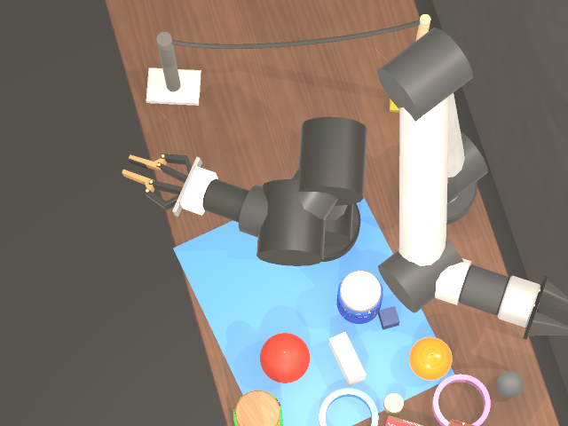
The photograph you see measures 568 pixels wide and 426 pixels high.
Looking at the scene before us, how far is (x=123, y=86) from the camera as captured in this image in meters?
3.843

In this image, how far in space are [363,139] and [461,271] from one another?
0.298 metres

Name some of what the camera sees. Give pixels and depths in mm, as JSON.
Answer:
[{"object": "ball", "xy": [509, 384], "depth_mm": 2653}, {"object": "block", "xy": [389, 318], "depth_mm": 2697}]

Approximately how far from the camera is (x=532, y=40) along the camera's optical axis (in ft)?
10.069

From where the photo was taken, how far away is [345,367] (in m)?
2.657

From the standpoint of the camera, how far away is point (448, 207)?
2.742 meters

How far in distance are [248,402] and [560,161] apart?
2.939 ft

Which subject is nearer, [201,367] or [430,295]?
[430,295]

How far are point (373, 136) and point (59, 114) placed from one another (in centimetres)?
121.8

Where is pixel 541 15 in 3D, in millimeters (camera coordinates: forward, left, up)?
(2957, -462, 354)

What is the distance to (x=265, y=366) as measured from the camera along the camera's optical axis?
8.680ft

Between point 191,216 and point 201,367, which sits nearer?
point 191,216

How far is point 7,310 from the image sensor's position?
3699 millimetres

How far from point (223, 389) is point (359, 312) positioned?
0.260 meters

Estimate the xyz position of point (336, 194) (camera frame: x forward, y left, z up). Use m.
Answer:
(2.404, -0.077, 0.027)

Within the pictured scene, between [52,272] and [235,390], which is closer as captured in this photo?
[235,390]

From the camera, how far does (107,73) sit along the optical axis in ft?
12.639

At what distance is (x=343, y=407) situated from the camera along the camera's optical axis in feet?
8.809
